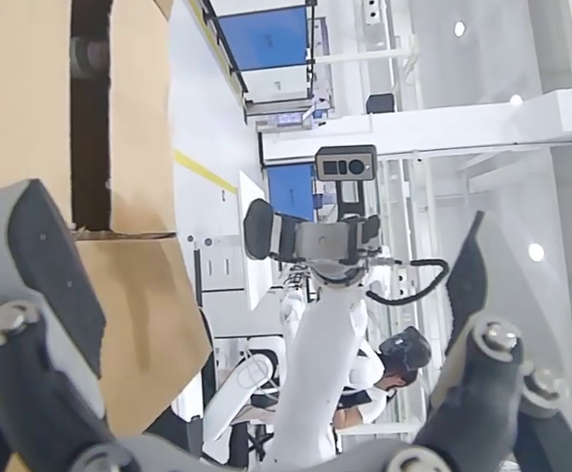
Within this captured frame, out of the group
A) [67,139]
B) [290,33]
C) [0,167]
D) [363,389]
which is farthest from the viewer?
[290,33]

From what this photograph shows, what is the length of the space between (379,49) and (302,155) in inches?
76.05

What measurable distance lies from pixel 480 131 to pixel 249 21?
10.670ft

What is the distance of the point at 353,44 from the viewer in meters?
6.054

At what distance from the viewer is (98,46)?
1.226 ft

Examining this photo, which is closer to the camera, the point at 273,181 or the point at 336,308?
the point at 336,308

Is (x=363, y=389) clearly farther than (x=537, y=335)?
Yes

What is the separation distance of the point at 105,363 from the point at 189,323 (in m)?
0.150

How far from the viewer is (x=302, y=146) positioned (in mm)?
6621

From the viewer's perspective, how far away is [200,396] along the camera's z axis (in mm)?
2100

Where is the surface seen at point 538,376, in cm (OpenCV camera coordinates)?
(4.7, 2.6, 8.4)

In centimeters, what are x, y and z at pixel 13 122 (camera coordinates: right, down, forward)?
(-13.1, -5.4, 19.1)

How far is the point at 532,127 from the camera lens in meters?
5.123

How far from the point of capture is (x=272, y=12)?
3.951 metres

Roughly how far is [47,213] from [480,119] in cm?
607.8

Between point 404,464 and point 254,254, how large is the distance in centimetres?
35.6

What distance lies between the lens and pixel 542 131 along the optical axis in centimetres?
499.5

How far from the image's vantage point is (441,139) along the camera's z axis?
563.1cm

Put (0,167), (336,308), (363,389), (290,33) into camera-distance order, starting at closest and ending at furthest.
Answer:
(0,167)
(336,308)
(363,389)
(290,33)

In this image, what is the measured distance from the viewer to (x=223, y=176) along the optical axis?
4603 mm

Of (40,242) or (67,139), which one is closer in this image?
(40,242)

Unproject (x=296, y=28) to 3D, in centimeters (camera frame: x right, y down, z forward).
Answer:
(11.4, -213.9, 422.4)

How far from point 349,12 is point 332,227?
20.917ft
